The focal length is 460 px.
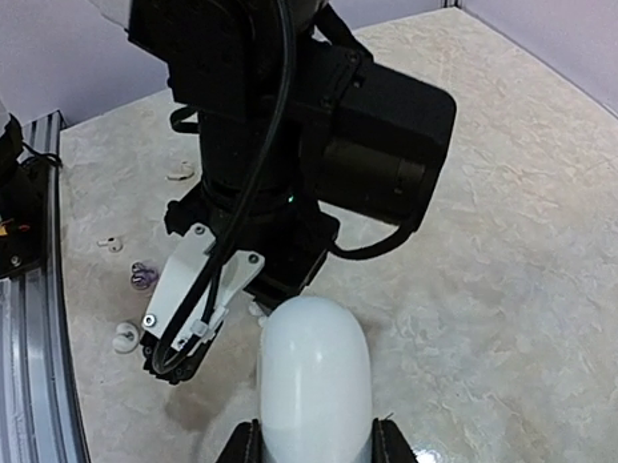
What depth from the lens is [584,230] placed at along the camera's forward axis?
402 mm

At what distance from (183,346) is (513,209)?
34.5 cm

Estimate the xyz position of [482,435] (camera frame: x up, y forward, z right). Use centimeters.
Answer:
(-15.4, 30.1, 12.9)

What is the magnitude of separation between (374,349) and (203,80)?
260 millimetres

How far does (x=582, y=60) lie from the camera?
54.5 centimetres

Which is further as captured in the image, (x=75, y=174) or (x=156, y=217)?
(x=75, y=174)

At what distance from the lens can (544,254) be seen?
1.285 ft

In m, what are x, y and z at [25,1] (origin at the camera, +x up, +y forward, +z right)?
(0.313, 0.488, -0.394)

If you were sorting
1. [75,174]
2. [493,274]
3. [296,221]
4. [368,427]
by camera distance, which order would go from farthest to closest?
[75,174]
[493,274]
[296,221]
[368,427]

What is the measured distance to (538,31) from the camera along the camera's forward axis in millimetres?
600

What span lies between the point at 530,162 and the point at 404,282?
0.219 meters

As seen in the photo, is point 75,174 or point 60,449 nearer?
point 60,449

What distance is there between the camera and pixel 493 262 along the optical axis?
0.394 metres

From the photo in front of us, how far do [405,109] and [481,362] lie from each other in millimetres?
241

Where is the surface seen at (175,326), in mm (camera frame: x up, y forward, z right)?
(-54, 244, -75)

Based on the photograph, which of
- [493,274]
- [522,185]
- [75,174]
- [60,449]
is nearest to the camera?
[60,449]

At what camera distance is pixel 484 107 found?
0.533 meters

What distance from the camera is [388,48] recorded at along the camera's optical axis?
0.639 meters

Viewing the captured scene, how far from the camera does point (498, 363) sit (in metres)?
0.334

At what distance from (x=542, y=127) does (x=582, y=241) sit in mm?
177

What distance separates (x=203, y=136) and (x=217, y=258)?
2.50 inches

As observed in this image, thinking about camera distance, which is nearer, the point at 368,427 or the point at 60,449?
the point at 368,427

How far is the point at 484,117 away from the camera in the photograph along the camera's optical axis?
0.520 meters
